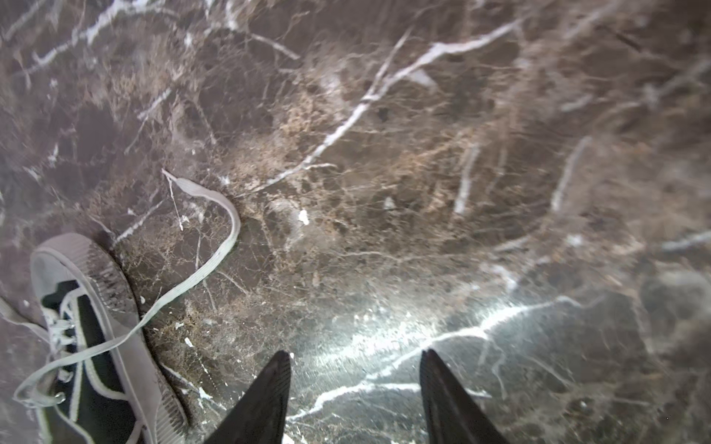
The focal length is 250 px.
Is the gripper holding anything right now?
No, the gripper's fingers are open with nothing between them.
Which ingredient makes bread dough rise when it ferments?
Yeast
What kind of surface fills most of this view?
Brown marble-look surface with white veins
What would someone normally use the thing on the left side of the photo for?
It is a shoe, worn to protect and cushion the foot while walking.
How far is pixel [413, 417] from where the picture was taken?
199 millimetres.
